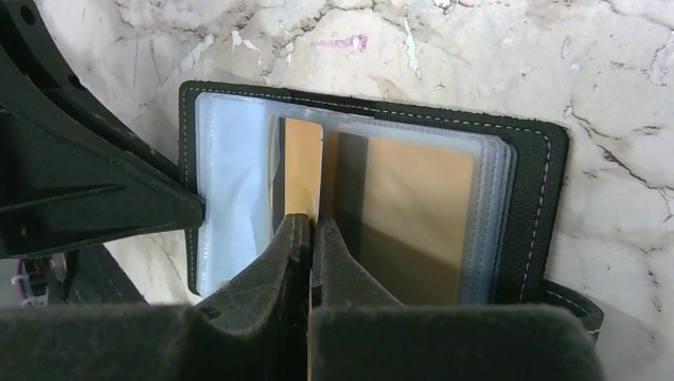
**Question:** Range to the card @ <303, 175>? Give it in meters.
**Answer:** 0.16 m.

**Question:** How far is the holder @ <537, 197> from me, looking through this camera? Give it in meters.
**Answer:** 0.12 m.

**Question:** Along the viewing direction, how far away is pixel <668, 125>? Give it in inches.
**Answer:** 4 in.

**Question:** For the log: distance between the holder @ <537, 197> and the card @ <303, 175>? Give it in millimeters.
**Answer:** 73 mm.

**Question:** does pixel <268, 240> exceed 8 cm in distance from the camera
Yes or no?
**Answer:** Yes.

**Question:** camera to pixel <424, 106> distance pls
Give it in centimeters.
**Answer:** 14 cm.

